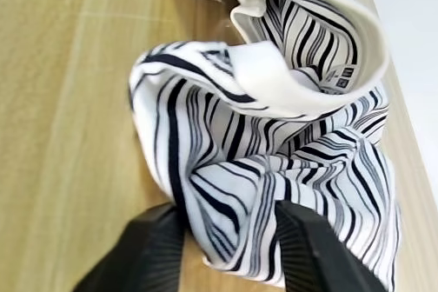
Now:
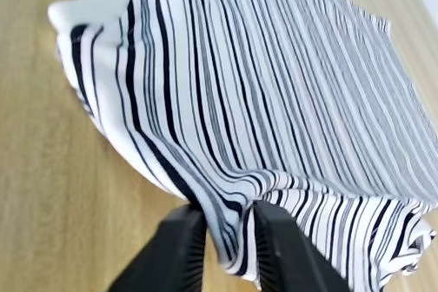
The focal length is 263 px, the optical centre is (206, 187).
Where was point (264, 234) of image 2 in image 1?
on the gripper
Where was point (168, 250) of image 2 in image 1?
on the gripper
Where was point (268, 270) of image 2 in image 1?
on the gripper
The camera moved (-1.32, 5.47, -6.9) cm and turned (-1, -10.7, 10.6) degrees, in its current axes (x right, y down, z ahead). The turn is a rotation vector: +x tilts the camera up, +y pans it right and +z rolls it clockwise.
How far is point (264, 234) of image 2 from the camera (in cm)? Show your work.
Match in image 1: it moves with the camera, so can't triangulate
Depth ≈ 7.6 cm
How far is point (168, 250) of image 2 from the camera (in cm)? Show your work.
Match in image 1: it moves with the camera, so can't triangulate
Depth ≈ 6.8 cm
